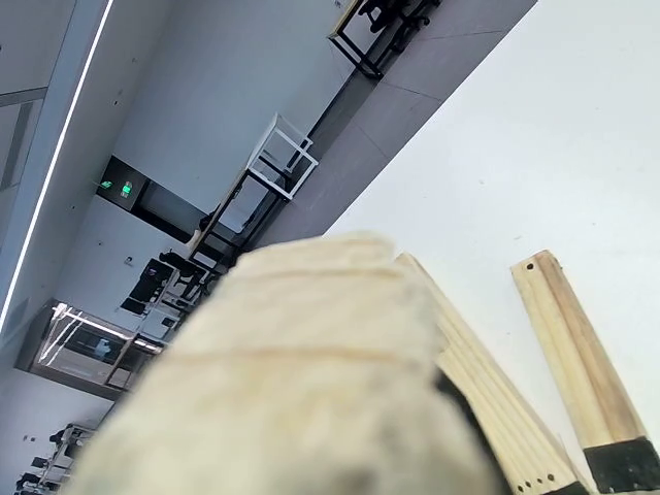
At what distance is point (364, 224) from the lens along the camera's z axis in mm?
465

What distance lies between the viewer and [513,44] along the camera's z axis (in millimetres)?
370

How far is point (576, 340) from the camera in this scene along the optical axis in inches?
7.02

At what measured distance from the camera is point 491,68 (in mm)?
382

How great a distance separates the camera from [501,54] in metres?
0.380

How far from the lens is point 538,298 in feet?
0.678

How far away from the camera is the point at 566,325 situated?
0.612 feet
